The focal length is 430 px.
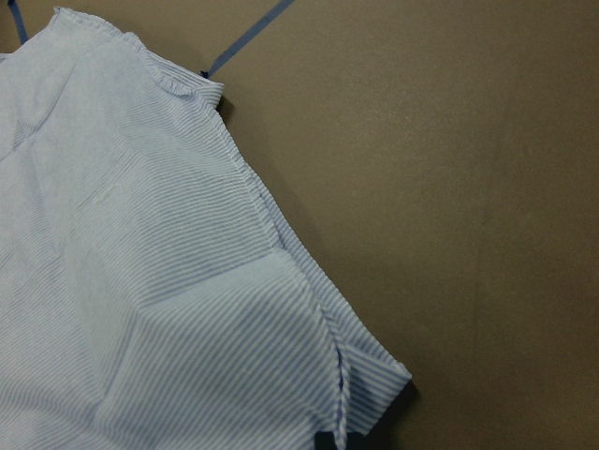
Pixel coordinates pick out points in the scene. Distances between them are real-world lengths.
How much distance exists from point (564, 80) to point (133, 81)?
0.872ft

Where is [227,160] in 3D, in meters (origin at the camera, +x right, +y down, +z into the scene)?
(-0.042, -0.036, 0.247)

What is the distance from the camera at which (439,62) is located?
0.223 metres

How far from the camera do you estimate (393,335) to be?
182mm

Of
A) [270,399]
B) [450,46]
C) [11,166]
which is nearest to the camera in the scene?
[270,399]

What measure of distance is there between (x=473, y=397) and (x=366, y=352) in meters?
0.042

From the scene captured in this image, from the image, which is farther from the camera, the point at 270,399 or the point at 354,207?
the point at 354,207

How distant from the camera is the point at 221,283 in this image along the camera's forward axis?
192 mm

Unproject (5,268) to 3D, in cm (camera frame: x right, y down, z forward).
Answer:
(-20.1, 3.1, 29.3)

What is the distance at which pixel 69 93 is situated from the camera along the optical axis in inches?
13.34

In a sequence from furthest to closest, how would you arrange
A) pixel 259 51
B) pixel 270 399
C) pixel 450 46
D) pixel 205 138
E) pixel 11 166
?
pixel 11 166 → pixel 259 51 → pixel 205 138 → pixel 450 46 → pixel 270 399

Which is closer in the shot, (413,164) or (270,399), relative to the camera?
(270,399)

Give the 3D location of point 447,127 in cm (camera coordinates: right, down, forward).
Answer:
(7.1, -4.6, 20.7)

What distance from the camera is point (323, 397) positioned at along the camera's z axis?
0.166 m

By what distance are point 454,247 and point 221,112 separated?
170 mm

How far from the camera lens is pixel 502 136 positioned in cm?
19.5

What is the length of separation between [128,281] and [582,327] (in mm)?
191

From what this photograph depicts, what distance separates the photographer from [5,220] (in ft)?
1.043

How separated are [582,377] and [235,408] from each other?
12.8 centimetres

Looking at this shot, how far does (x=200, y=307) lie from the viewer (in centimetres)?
18.1

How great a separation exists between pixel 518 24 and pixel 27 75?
1.354 ft

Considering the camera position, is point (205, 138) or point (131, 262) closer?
point (131, 262)

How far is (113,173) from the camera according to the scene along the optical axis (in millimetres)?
265
